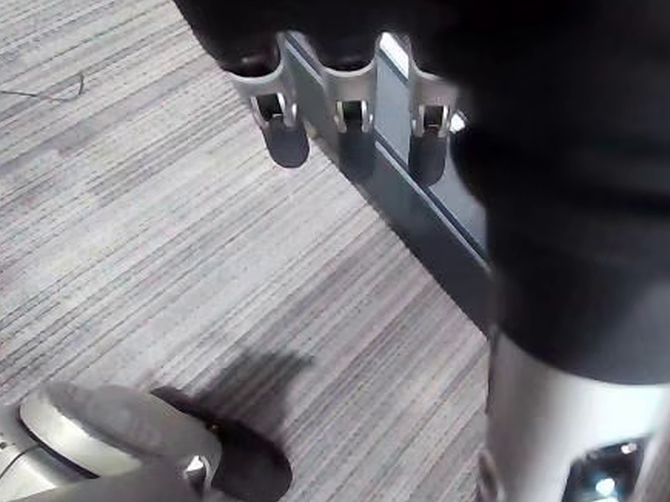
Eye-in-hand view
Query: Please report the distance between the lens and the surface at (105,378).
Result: 21.5 inches
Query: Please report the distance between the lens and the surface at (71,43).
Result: 25.3 inches
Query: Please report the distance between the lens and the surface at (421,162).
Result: 6.6 inches
